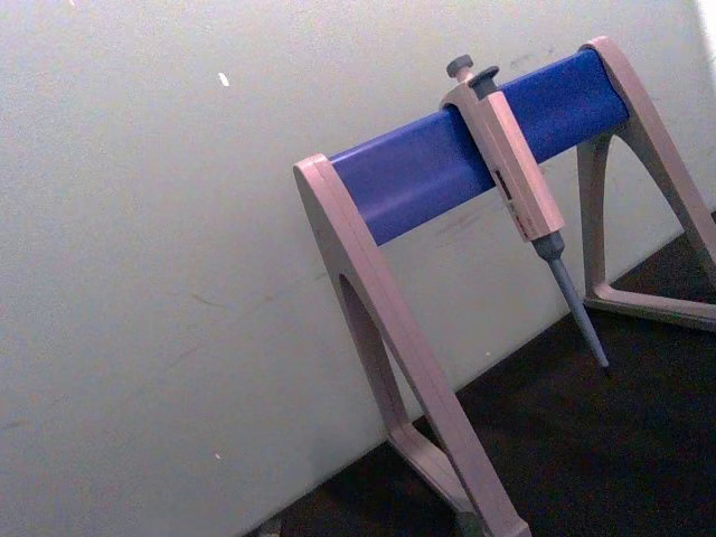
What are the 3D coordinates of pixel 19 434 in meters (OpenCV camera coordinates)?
(-0.268, 0.136, 0.344)

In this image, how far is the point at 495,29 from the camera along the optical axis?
407mm

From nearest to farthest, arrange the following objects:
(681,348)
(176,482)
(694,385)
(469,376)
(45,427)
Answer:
(694,385) → (681,348) → (45,427) → (176,482) → (469,376)

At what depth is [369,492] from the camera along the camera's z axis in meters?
0.343

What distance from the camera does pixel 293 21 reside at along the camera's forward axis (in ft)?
1.159

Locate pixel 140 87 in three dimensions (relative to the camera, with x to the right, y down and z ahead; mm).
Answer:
(-165, -131, 329)

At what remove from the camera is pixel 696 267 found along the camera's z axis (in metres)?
0.367

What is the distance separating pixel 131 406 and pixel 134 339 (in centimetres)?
5.9

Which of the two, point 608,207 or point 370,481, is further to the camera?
point 608,207

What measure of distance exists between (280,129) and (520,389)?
28.8 cm

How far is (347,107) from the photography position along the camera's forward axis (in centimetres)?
37.9

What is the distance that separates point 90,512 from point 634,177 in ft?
2.041

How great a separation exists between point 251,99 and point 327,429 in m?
0.302

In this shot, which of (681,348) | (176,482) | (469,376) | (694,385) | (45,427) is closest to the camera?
(694,385)

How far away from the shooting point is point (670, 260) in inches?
15.26

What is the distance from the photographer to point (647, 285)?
36.9 centimetres

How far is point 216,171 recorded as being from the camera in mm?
356

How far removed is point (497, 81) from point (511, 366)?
0.866 feet

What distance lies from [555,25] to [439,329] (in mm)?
317

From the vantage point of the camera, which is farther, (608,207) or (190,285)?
(608,207)

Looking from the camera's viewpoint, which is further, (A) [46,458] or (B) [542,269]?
(B) [542,269]

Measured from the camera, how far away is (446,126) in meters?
0.212

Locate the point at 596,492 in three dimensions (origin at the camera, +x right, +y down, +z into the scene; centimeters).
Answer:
(12.7, 12.3, 23.3)
